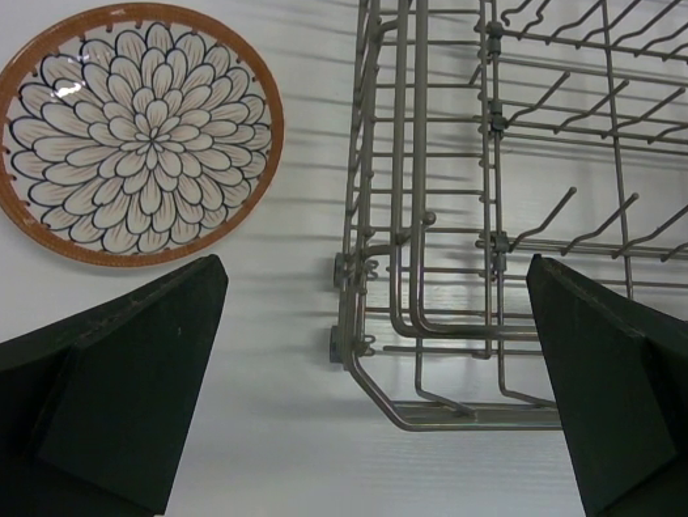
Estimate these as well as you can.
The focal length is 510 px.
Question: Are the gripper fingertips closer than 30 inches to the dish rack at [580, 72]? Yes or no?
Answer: Yes.

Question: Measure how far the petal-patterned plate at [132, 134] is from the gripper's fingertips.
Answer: Something like 12.6 inches.

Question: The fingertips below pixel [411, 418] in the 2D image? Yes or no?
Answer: No.

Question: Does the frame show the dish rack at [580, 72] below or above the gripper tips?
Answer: The dish rack at [580, 72] appears above the gripper tips in the frame.

